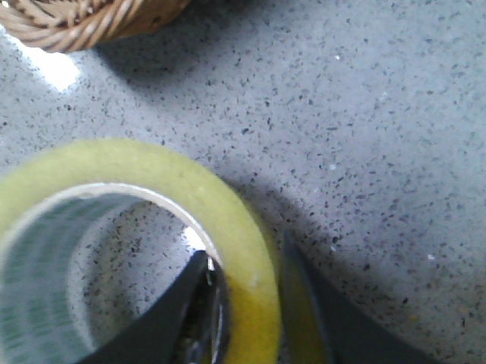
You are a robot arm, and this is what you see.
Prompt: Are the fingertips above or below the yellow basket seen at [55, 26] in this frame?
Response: below

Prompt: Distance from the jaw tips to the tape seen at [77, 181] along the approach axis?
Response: about 7 millimetres

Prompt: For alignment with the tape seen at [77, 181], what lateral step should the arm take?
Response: left: 53 millimetres

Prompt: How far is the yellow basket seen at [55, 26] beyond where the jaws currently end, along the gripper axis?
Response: about 54 millimetres

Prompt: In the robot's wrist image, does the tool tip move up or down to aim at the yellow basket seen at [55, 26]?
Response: up

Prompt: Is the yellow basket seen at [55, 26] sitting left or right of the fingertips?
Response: left

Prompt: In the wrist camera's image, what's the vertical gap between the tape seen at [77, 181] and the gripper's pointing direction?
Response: up: 28 millimetres

